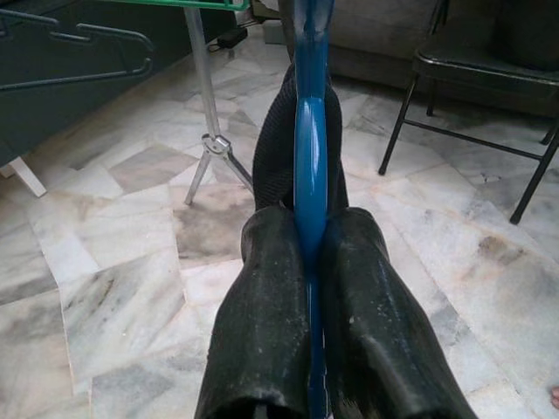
<question>In terms of depth, which comes first from the camera: pixel (443, 268) or the blue bar located at (310, 158)? If it isn't there, say 'unknown'.</question>
<answer>The blue bar located at (310, 158).</answer>
<question>Which object lies further away from the lens, pixel (433, 150) or pixel (58, 322)?</question>
<answer>Pixel (433, 150).</answer>
<question>What's the range from the camera to pixel (64, 218)?</question>
<answer>1177 millimeters.</answer>
